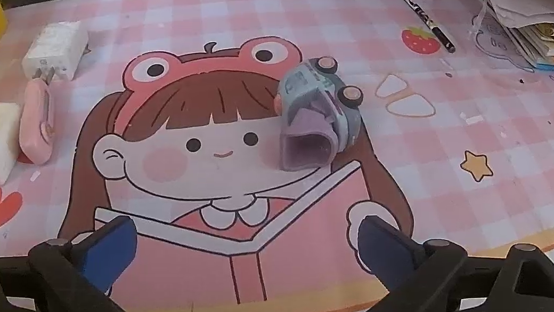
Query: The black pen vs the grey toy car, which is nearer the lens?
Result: grey toy car
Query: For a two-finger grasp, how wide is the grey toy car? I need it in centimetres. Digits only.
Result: 4.5
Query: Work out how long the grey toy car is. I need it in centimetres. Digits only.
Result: 6.7
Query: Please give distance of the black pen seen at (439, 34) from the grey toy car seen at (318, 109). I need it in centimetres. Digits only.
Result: 19.3
